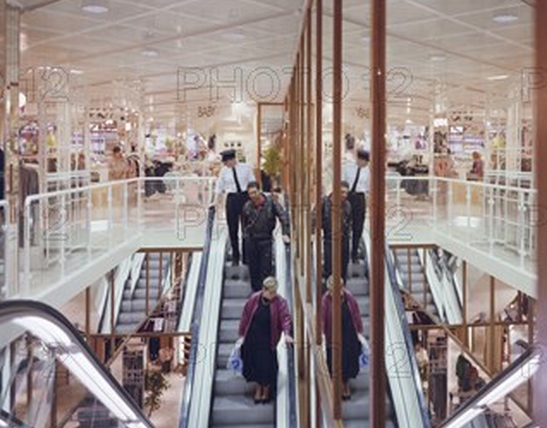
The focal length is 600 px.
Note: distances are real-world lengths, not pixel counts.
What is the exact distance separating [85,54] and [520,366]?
7.00m

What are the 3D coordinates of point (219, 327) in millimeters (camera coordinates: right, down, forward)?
(-503, 1094, 5937)

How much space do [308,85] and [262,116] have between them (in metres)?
9.23

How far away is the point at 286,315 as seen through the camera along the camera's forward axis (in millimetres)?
4969

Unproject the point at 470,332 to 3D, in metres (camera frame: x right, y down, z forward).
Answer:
(2.03, 1.22, 6.00)

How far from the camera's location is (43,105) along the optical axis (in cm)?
812

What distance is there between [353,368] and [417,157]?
14098 millimetres

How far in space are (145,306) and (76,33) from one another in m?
5.87

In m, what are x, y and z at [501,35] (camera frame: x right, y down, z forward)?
(2.37, -1.87, 5.93)

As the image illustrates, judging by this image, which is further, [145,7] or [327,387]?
[145,7]

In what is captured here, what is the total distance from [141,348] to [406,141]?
11730 millimetres

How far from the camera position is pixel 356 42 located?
21.7 feet

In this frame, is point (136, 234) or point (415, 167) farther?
point (415, 167)

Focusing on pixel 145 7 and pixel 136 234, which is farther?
pixel 136 234

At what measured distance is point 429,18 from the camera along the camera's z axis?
5437 mm

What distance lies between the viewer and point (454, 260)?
6635mm

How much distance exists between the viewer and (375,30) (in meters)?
1.53

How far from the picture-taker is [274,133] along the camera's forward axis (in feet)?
45.2

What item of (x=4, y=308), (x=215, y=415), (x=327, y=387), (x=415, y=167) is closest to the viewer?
(x=4, y=308)

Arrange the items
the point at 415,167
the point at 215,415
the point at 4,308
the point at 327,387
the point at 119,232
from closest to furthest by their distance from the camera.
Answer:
1. the point at 4,308
2. the point at 327,387
3. the point at 215,415
4. the point at 119,232
5. the point at 415,167

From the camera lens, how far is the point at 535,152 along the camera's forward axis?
494mm

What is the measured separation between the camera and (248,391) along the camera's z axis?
518cm

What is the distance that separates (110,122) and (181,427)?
12437 mm
